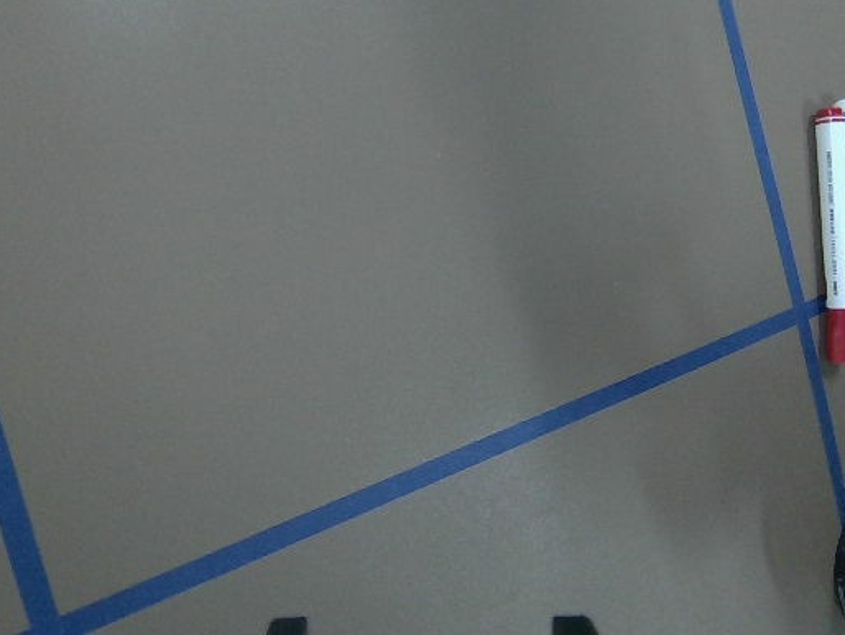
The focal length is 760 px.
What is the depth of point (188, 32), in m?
0.304
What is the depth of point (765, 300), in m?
0.417
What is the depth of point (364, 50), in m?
0.332
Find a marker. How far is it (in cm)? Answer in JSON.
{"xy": [829, 124], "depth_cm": 42.6}
